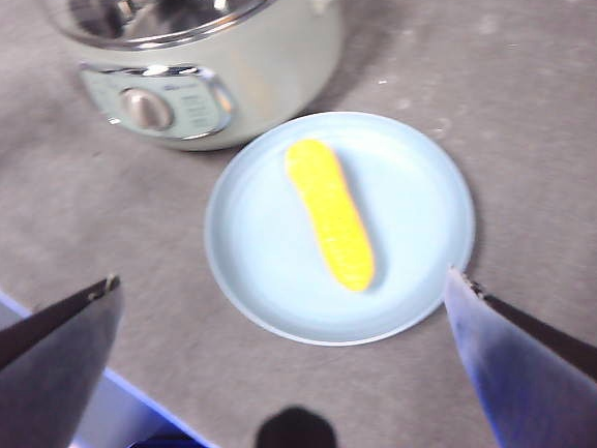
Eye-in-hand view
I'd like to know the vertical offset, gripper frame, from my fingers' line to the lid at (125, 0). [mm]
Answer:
87 mm up
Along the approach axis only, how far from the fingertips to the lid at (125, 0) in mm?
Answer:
379 mm
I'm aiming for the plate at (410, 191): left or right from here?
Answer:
right
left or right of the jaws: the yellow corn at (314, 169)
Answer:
right
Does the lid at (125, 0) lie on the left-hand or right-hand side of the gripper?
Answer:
left
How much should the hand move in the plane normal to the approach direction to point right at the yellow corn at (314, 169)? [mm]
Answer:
20 mm right; 37 mm down
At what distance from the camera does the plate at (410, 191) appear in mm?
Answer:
374 mm
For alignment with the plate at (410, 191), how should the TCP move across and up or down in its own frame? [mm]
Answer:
98 mm right; 58 mm down
